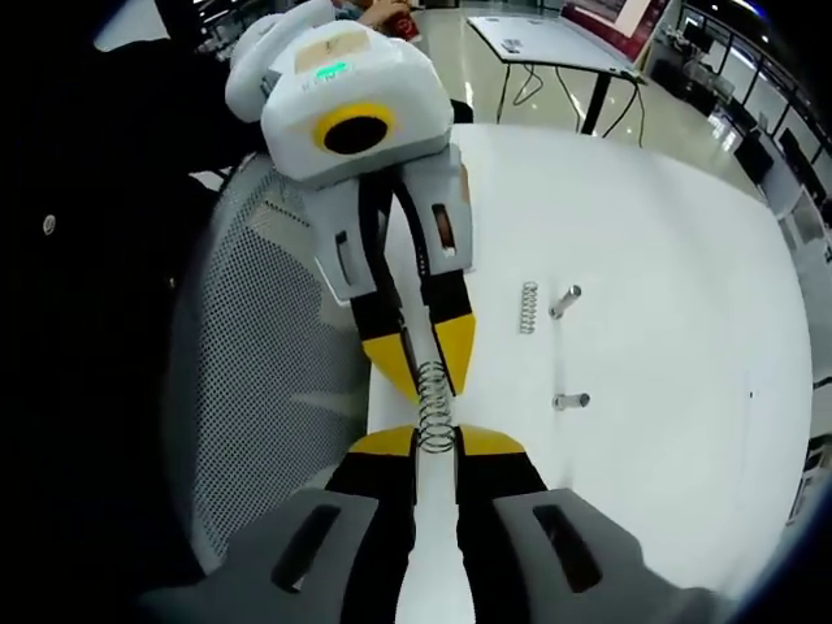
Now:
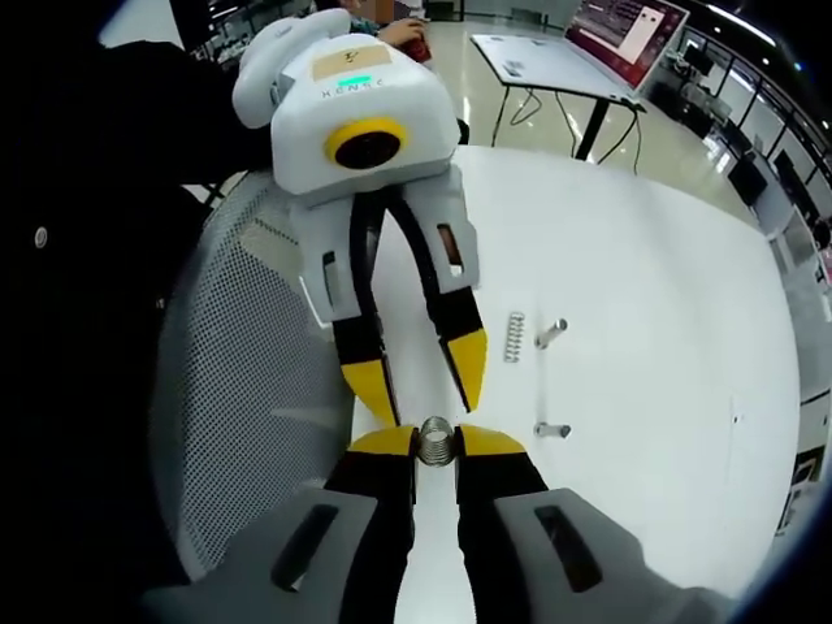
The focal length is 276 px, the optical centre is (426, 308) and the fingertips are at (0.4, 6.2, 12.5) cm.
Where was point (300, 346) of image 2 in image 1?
[318, 325]
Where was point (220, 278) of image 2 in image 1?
[232, 260]
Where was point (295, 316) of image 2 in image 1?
[311, 296]
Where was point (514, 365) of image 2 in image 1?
[530, 336]
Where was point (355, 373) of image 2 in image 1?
[375, 348]
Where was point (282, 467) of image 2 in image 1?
[301, 451]
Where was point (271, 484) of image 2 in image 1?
[289, 469]
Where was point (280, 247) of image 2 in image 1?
[292, 229]
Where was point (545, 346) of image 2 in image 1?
[560, 315]
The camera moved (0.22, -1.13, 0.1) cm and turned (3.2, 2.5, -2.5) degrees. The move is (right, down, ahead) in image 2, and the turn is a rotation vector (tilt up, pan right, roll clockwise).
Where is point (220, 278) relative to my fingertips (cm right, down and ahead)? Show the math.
Match in image 1: (232, 260)
Lens distortion: too large to triangulate
Depth by eye ≈ 17.7 cm
Right of the camera ≈ -16.8 cm
Down from the camera ≈ -2.4 cm
Offset = (right, down, depth) - fingertips = (-16.8, -2.4, 17.7) - (0.4, 6.2, 12.5) = (-17.2, -8.6, 5.2) cm
Between the fingers? no
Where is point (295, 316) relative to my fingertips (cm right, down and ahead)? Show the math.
Match in image 1: (311, 296)
Lens distortion: too large to triangulate
Depth by eye ≈ 25.4 cm
Right of the camera ≈ -13.1 cm
Down from the camera ≈ 0.8 cm
Offset = (right, down, depth) - fingertips = (-13.1, 0.8, 25.4) - (0.4, 6.2, 12.5) = (-13.5, -5.4, 12.9) cm
Between the fingers? no
